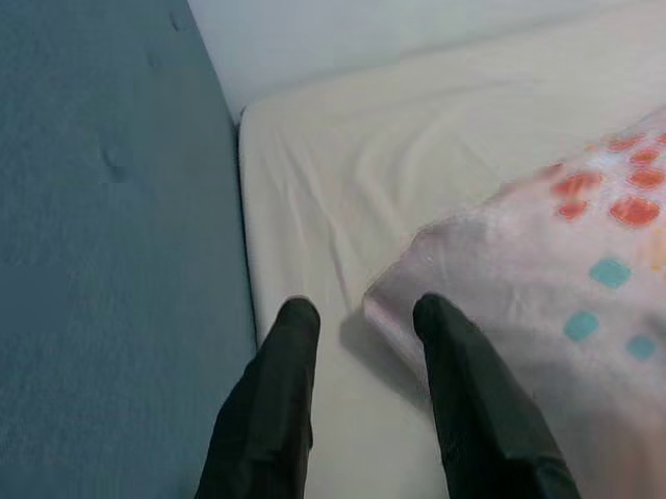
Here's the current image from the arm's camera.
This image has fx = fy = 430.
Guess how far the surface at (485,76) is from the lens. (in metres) approx. 0.832 m
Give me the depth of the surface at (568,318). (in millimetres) approx. 309 mm
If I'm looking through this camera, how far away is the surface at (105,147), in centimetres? approx. 26.2 cm
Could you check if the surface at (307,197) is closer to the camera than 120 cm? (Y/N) Y
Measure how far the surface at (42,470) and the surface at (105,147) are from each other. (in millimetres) approx. 186 mm
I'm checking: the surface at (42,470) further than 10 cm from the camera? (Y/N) Y
